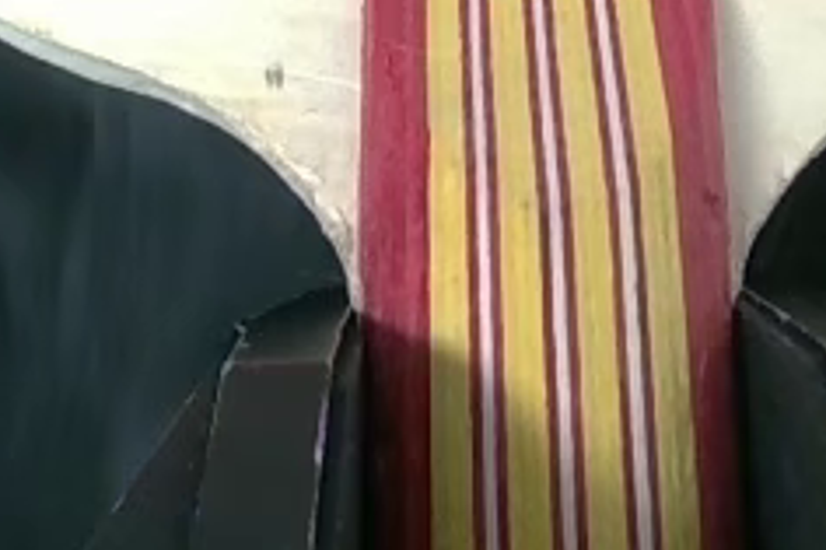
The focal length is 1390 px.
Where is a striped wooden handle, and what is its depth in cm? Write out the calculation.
Location: (540, 134)
Edge pixels: (381, 491), (738, 483)
Apparent size = √((738 - 381)² + (491 - 483)²) = 357 px
Actual size ≈ 2.2 cm
Distance from the camera = focal length · actual size / apparent size = 1390 · 2.2 / 357 = 8.6 cm
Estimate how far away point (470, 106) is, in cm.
9.3
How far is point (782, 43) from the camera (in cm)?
9.7
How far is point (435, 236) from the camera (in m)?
0.089
